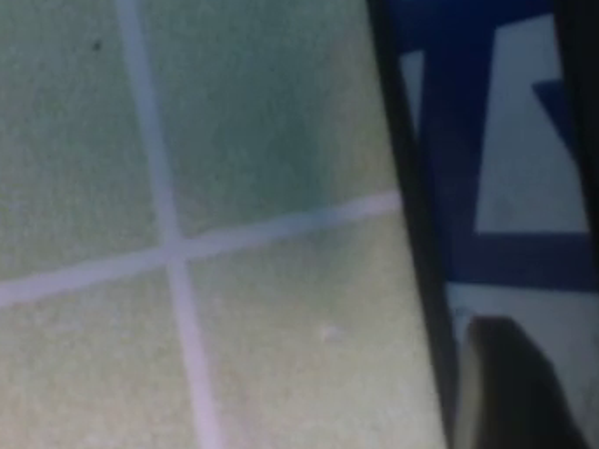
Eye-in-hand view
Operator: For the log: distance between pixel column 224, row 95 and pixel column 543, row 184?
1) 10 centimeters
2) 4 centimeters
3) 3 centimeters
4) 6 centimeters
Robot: 2
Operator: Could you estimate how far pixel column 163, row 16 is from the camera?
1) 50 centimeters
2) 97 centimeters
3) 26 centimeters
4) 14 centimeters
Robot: 4
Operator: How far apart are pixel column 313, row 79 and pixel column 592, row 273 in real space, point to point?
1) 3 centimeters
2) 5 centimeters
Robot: 2
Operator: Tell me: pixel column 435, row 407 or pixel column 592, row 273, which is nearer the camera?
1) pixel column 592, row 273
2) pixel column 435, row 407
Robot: 1
